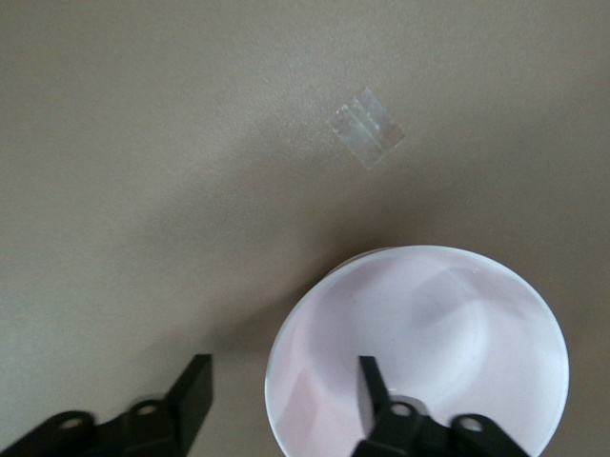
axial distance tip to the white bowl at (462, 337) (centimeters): 2.4
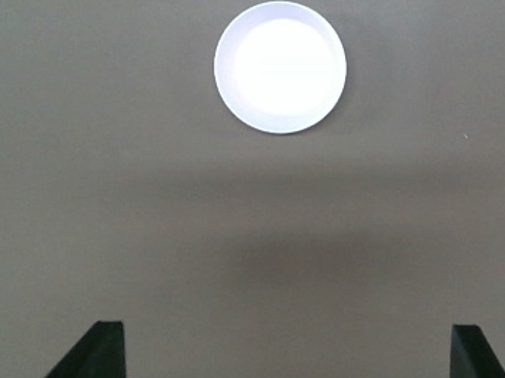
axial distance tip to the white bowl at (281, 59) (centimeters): 38.5
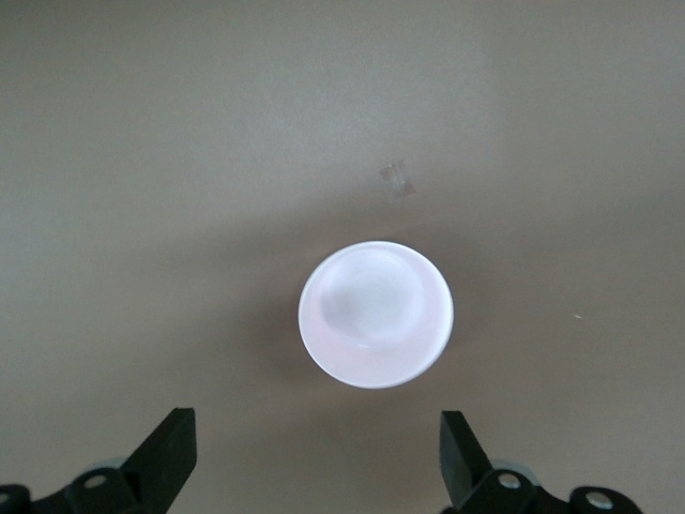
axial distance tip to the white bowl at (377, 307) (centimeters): 20.3
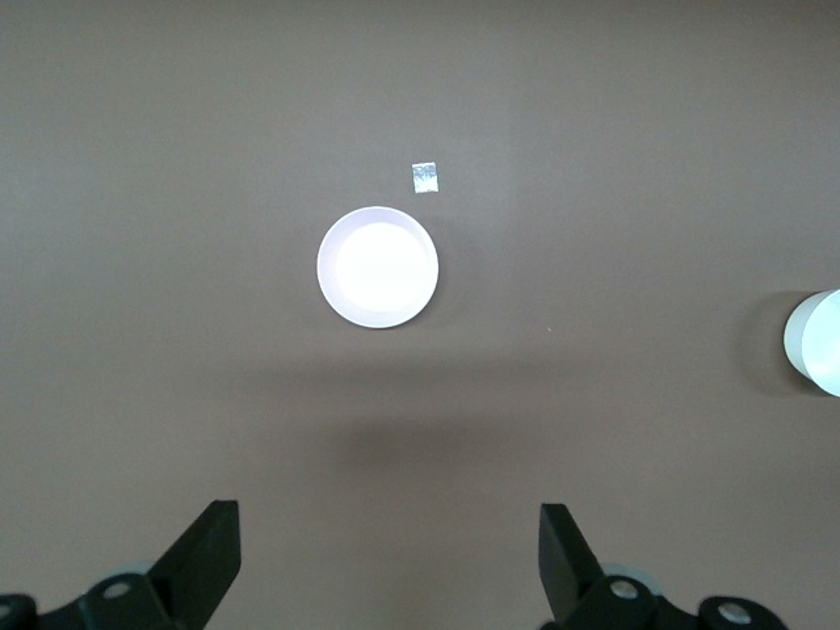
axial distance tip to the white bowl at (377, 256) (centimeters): 38.6
